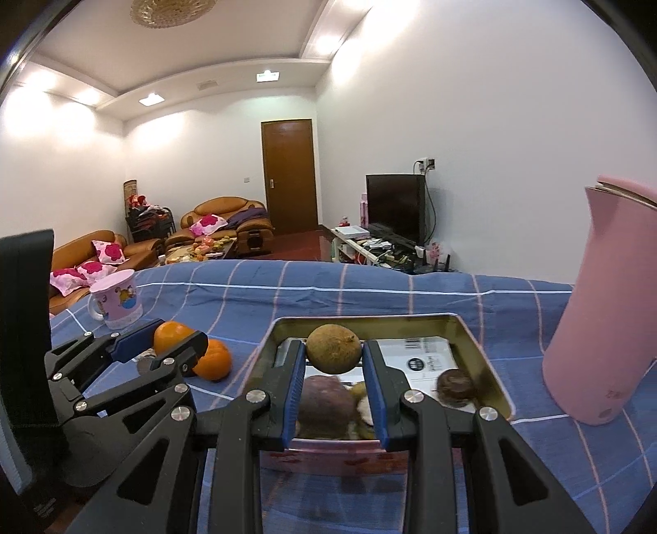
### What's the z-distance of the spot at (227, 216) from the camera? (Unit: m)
roughly 3.56 metres

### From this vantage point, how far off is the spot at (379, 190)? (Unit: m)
roughly 1.86 metres

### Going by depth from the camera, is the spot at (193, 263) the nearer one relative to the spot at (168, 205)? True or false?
true

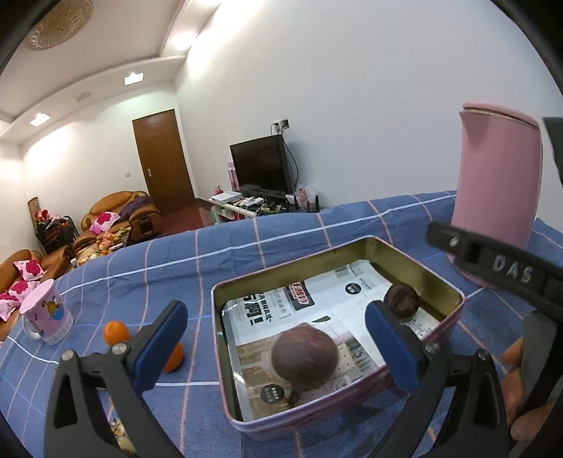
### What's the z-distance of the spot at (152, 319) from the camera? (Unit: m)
roughly 0.24 metres

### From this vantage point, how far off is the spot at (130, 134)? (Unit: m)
roughly 3.04 metres

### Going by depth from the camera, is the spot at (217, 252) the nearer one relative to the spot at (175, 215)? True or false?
true

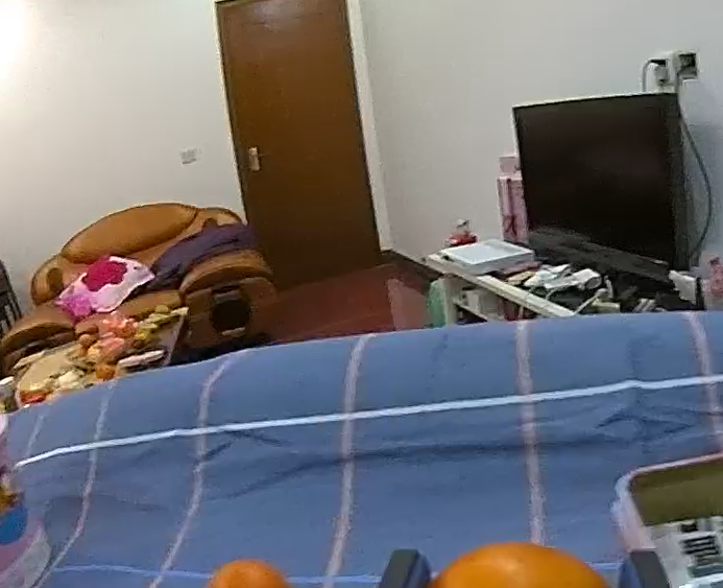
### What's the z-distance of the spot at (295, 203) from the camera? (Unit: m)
roughly 4.39 metres

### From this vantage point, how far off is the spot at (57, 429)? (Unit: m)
roughly 0.41 metres

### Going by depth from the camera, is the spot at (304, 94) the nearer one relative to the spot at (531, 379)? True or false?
false

